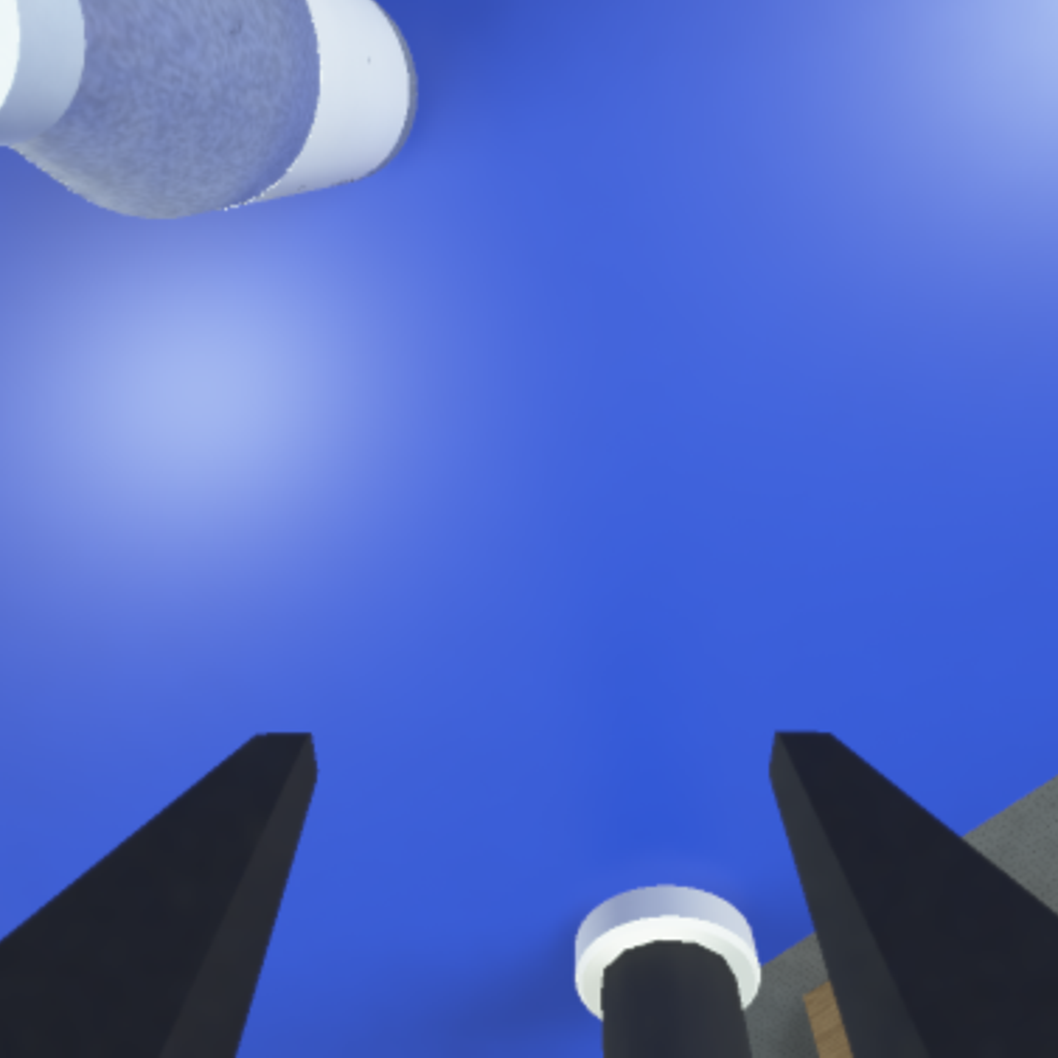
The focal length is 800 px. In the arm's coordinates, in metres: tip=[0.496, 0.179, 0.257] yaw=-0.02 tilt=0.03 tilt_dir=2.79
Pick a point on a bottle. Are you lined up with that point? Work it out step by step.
Bottle: pixel (141, 74)
Spot straight below the gripper: (560, 343)
Error right in the picture ≈ -0.056 m
Error up in the picture ≈ 0.073 m
Picture right, in the arm's axes = (cos(yaw), sin(yaw)) = (cos(-0.02), sin(-0.02)) = (1.000, -0.020)
Picture up, in the arm's axes = (-sin(yaw), cos(yaw)) = (0.020, 1.000)
Move = error right × picture right + error up × picture up = -0.056 × (1.000, -0.020) + 0.073 × (0.020, 1.000) = (-0.055, 0.074) m
New position = tip + move = (0.496, 0.179) + (-0.055, 0.074) = (0.441, 0.253) m
Length of the move = √((-0.055)² + 0.074²) = 0.092 m
Lined up (within 0.02 m)? 0.092 ≥ 0.02, so no
